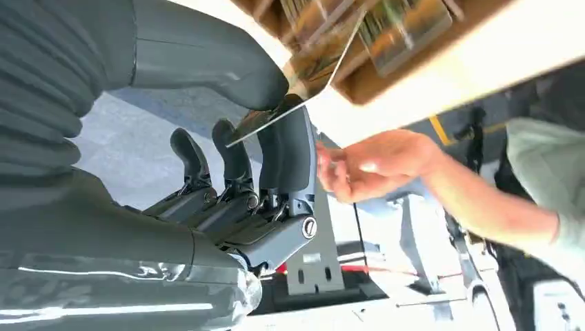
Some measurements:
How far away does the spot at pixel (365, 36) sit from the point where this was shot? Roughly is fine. ~23 centimetres.
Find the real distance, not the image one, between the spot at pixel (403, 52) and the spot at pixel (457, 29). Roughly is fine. ~4 centimetres.
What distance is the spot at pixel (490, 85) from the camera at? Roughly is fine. ~48 centimetres.
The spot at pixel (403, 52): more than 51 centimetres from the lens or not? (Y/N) N.
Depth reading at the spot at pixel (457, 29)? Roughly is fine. ~20 centimetres.
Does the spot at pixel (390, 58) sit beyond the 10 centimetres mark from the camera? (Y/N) Y.
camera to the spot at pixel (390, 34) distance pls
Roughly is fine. ~21 centimetres.
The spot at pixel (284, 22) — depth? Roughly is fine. ~24 centimetres.
